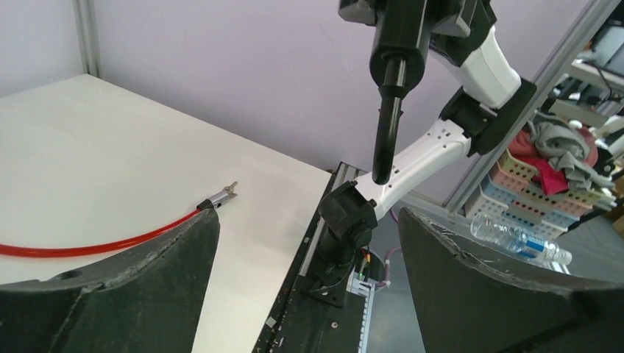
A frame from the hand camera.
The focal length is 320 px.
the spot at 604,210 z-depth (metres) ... 1.223
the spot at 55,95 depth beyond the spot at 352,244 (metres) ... 0.233
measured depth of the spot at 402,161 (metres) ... 0.495
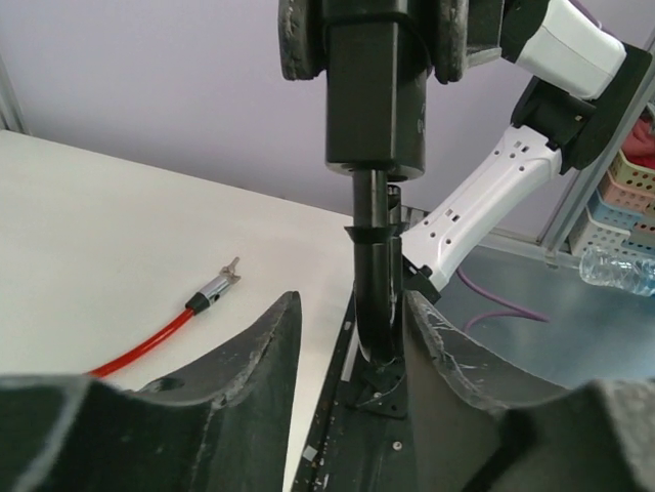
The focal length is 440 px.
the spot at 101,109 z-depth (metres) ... 0.821
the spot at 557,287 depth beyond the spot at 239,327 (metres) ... 0.116
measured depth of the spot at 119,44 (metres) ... 0.736
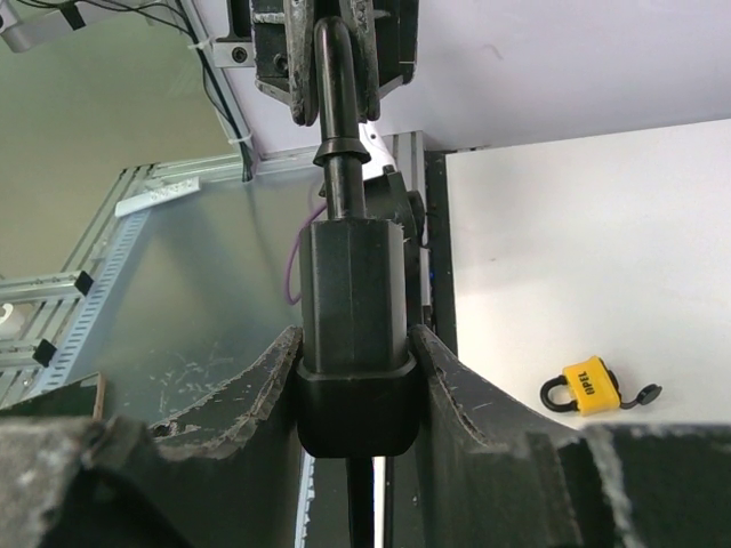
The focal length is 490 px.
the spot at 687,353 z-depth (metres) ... 0.473
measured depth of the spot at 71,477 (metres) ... 0.035
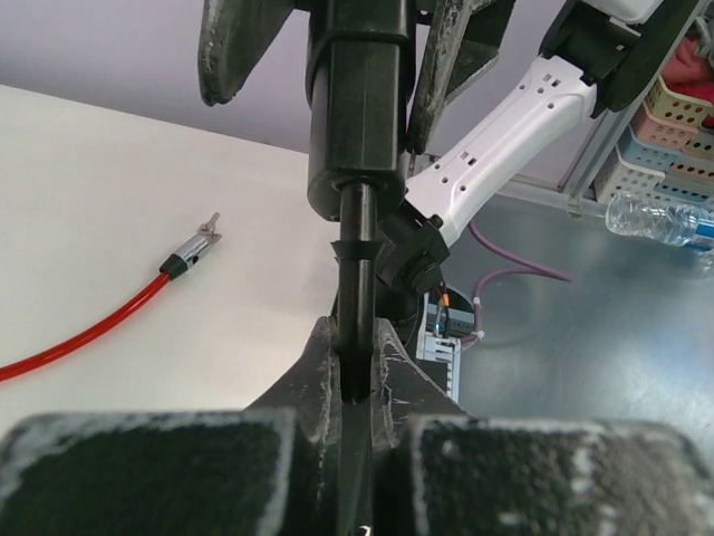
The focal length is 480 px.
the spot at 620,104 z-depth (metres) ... 0.432
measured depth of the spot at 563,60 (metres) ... 0.426
